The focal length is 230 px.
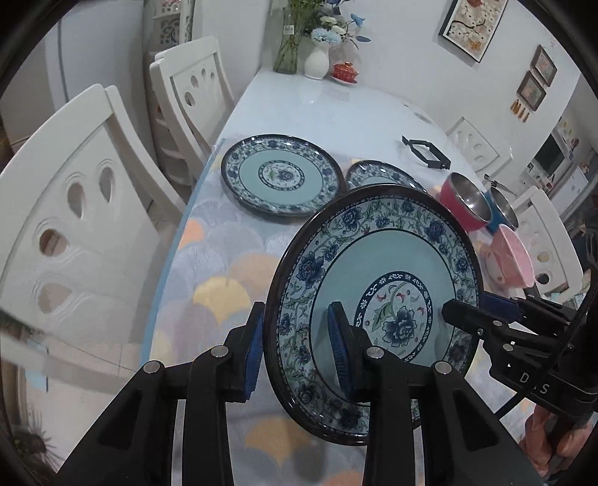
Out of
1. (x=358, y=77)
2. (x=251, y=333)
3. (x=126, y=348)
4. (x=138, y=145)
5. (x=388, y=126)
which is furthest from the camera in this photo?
(x=358, y=77)

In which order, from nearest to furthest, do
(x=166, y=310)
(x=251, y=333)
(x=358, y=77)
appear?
(x=251, y=333) → (x=166, y=310) → (x=358, y=77)

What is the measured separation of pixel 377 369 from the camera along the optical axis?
6.9 cm

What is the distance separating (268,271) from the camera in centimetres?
23.6

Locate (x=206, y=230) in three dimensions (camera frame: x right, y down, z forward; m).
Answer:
(-0.101, -0.022, 0.244)

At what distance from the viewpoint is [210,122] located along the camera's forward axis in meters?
0.505

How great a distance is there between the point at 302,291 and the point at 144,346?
16.5 centimetres

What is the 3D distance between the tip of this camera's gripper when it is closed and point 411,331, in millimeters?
82

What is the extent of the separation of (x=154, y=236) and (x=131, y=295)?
111mm

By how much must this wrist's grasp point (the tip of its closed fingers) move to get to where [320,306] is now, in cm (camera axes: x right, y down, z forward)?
(1.4, -0.3, -0.5)

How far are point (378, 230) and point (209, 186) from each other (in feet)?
0.750

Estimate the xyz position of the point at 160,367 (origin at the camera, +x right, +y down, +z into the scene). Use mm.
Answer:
(-50, 43, 65)

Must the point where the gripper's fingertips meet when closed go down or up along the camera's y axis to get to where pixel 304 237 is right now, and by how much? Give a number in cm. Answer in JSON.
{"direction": "up", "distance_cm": 4.1}

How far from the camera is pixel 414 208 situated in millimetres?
141

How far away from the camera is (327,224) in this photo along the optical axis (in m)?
0.126

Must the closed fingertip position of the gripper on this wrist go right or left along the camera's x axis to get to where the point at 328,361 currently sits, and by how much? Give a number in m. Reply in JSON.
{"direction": "right", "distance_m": 0.019}

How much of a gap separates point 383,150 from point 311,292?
456 mm

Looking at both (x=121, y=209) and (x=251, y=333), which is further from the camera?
(x=121, y=209)

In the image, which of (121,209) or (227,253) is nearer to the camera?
(227,253)

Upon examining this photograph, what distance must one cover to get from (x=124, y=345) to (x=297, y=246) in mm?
314

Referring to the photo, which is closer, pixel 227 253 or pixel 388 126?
pixel 227 253

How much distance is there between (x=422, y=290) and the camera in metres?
0.143

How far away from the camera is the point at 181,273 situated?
21.1 cm

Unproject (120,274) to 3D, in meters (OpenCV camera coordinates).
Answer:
(-0.252, 0.036, 0.256)

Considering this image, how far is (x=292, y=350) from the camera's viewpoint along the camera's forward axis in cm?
11.3

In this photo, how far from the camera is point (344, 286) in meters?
0.132

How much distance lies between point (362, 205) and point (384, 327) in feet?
0.256
